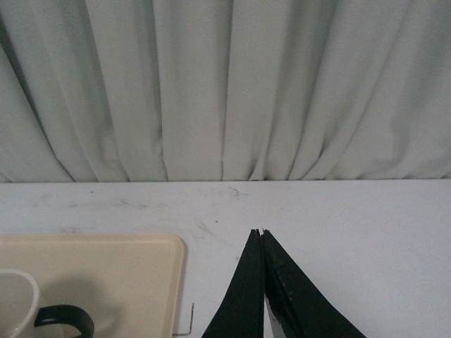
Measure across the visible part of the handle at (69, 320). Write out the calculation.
Physical span ≈ 4.9 cm
Edge pixels: (38, 311), (93, 327)
Span in the image = √((93 − 38)² + (327 − 311)²) = 57 px
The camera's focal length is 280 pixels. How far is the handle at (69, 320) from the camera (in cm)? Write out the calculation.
Distance = focal length × physical span ÷ span in the image = 280 × 4.9 ÷ 57 = 24.1 cm
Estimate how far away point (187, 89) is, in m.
0.406
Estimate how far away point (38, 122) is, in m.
0.447
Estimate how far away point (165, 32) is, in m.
0.353
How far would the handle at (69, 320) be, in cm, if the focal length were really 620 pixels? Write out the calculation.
Distance = focal length × physical span ÷ span in the image = 620 × 4.9 ÷ 57 = 53.3 cm
